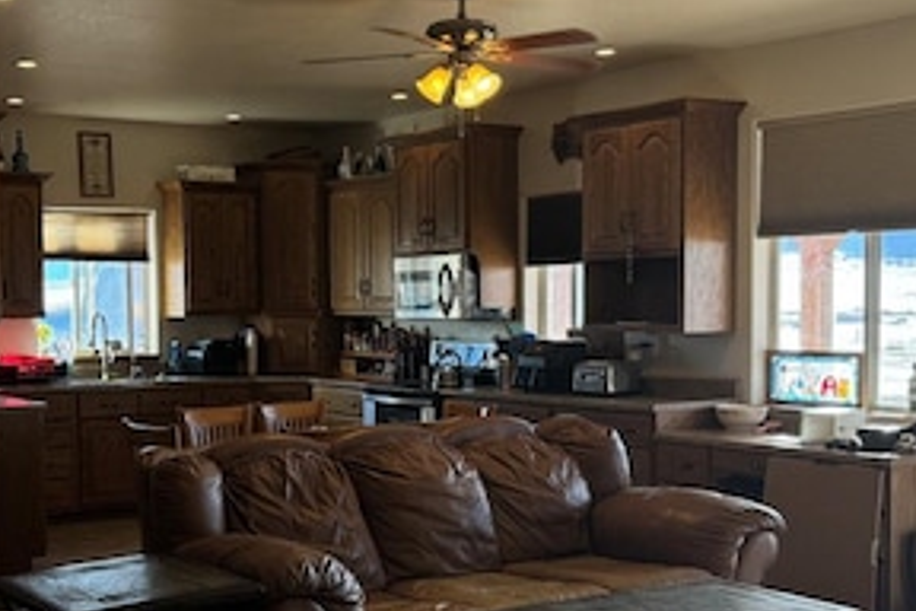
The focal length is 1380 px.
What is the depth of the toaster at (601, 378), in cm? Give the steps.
Endpoints: (571, 378), (639, 378)
Actual size ≈ 36.1 cm
Size in pixels = 639 − 571 = 68 px
Depth = focal length × actual size ÷ size in pixels = 1380 × 36.1 ÷ 68 = 732.6 cm
